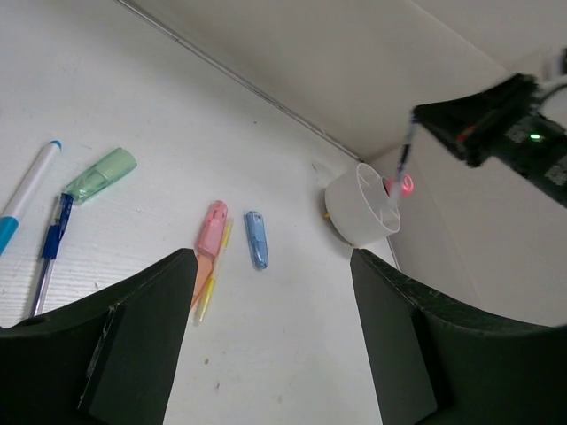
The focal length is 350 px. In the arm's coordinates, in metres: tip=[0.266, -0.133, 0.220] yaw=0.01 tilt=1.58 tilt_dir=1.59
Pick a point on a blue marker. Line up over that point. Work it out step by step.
Blue marker: pixel (14, 212)
Where the gripper would land: (79, 363)
Gap right in the image ≈ -0.088 m
Gap up in the image ≈ 0.095 m
Image right, in the arm's axes = (cos(yaw), sin(yaw)) = (cos(0.01), sin(0.01)) = (1.000, 0.010)
Image up, in the arm's axes = (-sin(yaw), cos(yaw)) = (-0.010, 1.000)
Move = gap right · image right + gap up · image up = -0.088 · (1.000, 0.010) + 0.095 · (-0.010, 1.000) = (-0.089, 0.094) m
Goal = tip + move = (0.266, -0.133) + (-0.089, 0.094) = (0.177, -0.039) m
Length of the move = √((-0.089)² + 0.094²) = 0.129 m
Lined up to begin with (within 0.02 m)? 0.129 ≥ 0.02, so no
